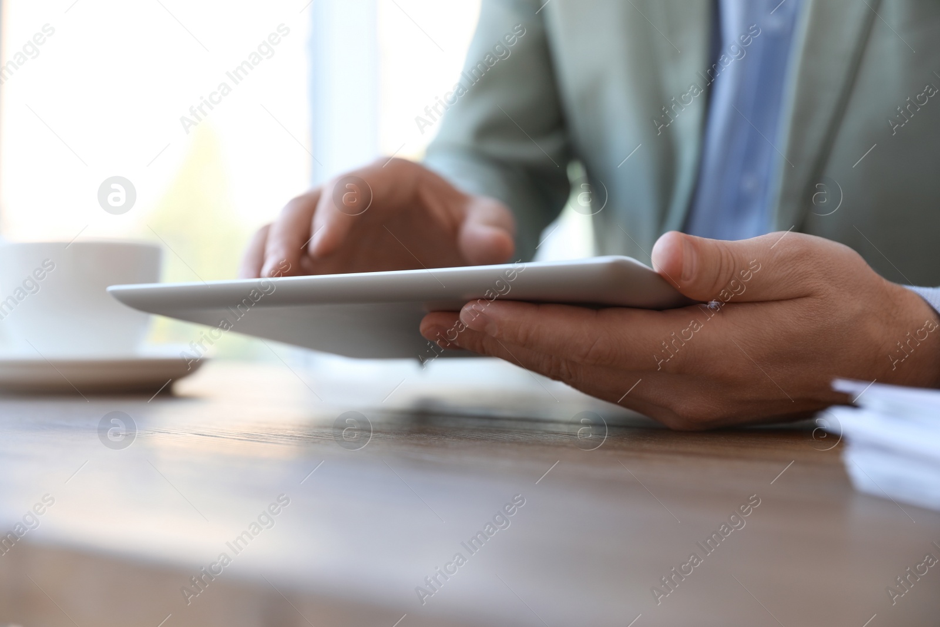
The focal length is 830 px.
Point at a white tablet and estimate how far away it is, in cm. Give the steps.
Pixel: (390, 299)
Endpoints: (117, 299), (686, 299)
Size in the image = 686 − 117 = 569 px
True size ≈ 22.5 cm
Depth = focal length × true size ÷ size in the image = 830 × 22.5 ÷ 569 = 32.8 cm
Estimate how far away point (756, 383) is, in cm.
35.4
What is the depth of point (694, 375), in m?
0.346
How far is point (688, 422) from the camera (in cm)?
36.3
